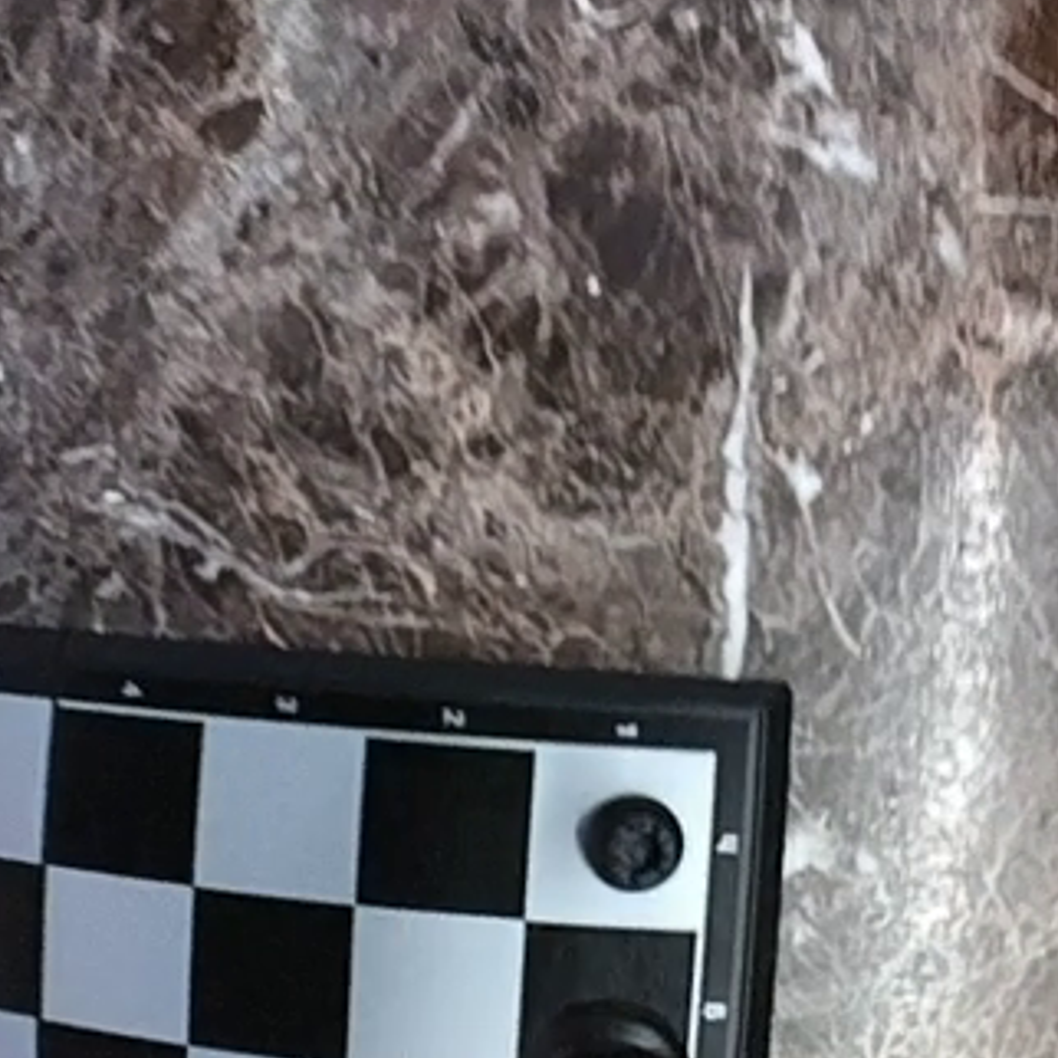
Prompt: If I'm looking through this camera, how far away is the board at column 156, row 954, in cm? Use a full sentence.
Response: Relative to the camera, the board at column 156, row 954 sits at a depth of 19.7 centimeters.

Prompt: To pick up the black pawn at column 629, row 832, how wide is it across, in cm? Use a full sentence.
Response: The width across the black pawn at column 629, row 832 works out to 1.8 centimeters.

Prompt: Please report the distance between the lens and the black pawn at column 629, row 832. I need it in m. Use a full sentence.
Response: The distance between the lens and the black pawn at column 629, row 832 is 0.197 meters.

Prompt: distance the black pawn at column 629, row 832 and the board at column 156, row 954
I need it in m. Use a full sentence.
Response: Measured in 3D, the distance from the black pawn at column 629, row 832 to the board at column 156, row 954 is 0.094 meters.

